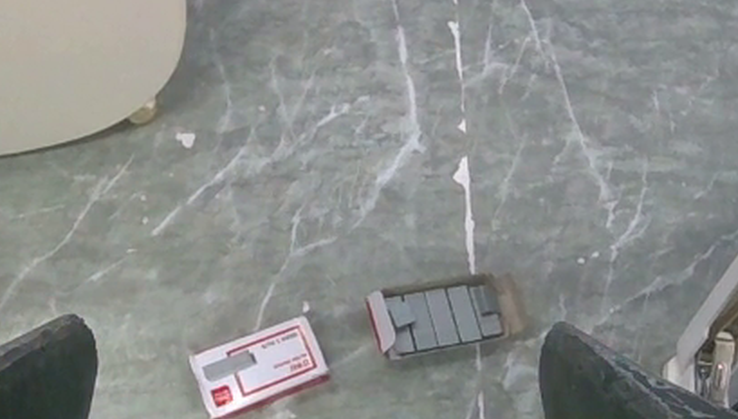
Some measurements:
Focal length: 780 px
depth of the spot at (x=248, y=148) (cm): 49.9
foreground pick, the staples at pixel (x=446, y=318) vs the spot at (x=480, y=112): staples at pixel (x=446, y=318)
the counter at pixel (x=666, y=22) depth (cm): 59.0
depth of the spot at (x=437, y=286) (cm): 46.3
